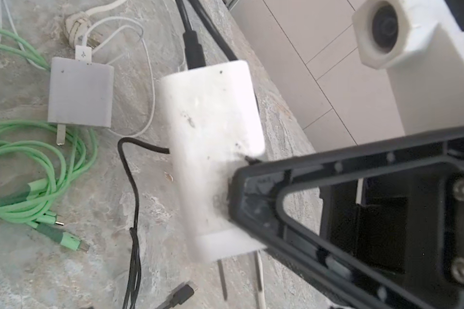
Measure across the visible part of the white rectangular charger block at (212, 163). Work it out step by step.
Physical size ≈ 3.0 cm
Edges: (173, 171), (264, 153)
Apparent size = √((264 - 173)² + (171 - 153)²) = 93 px
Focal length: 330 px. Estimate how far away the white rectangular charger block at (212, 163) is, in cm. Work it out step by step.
Depth = focal length × physical size / apparent size = 330 × 3.0 / 93 = 10.6 cm
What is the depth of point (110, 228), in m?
0.277
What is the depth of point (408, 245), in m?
0.106
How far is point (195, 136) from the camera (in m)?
0.104
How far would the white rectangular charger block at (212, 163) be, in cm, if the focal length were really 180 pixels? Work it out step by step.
Depth = focal length × physical size / apparent size = 180 × 3.0 / 93 = 5.8 cm
